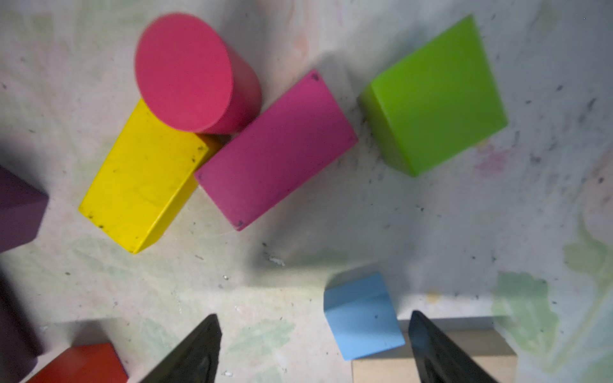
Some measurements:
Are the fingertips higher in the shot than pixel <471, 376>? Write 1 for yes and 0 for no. 1.
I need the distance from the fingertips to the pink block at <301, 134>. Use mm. About 74 mm.
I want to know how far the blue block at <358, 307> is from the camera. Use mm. About 95 mm.
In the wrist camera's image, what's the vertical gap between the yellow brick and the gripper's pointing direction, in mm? 53 mm up.
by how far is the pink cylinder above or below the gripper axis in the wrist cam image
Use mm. 87 mm up.
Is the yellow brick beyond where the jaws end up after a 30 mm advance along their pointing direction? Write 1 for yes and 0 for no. 0
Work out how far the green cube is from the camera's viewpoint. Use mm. About 61 mm.
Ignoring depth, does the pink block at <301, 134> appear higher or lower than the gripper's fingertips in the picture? Higher.
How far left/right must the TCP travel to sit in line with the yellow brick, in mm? 68 mm to the left.
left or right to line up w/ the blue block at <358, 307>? Right.
